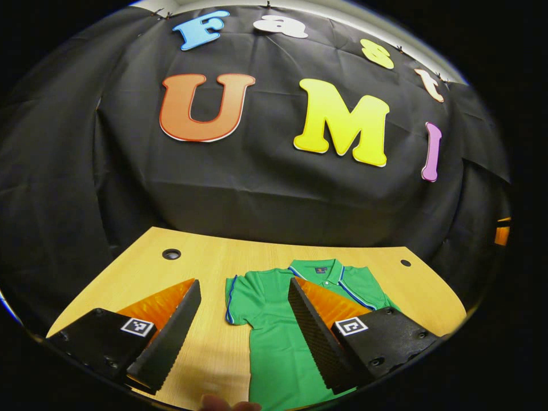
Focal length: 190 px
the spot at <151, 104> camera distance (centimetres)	39.6
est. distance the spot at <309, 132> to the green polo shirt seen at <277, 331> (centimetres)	55.6
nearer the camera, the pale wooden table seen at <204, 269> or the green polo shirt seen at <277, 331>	green polo shirt
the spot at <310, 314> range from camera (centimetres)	9.2
